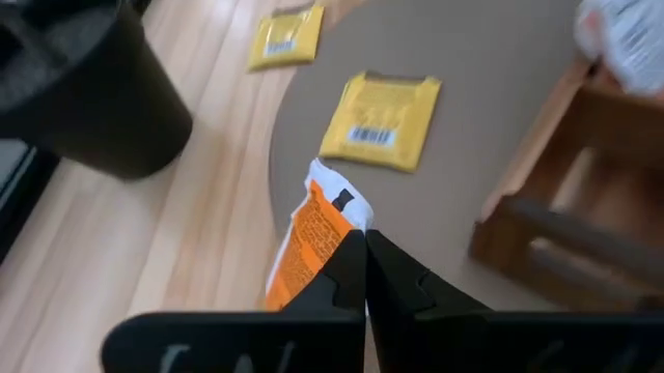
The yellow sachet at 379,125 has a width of 66 millimeters.
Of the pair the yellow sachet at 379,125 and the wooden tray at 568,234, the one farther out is the yellow sachet.
